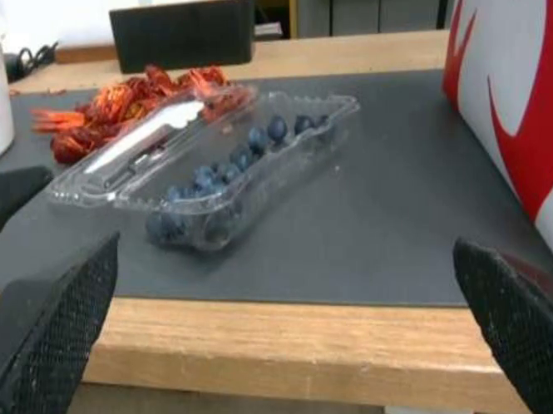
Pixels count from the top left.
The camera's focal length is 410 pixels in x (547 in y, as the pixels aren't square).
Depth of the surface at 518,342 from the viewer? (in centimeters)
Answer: Roughly 9.5 centimeters.
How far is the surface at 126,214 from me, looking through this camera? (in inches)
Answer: Maybe 12.4 inches.
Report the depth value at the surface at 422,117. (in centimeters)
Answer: Depth: 43.5 centimeters.
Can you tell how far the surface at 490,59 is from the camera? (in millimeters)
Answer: Roughly 312 millimeters from the viewpoint.
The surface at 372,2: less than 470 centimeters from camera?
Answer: Yes
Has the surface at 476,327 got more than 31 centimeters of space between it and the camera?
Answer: No
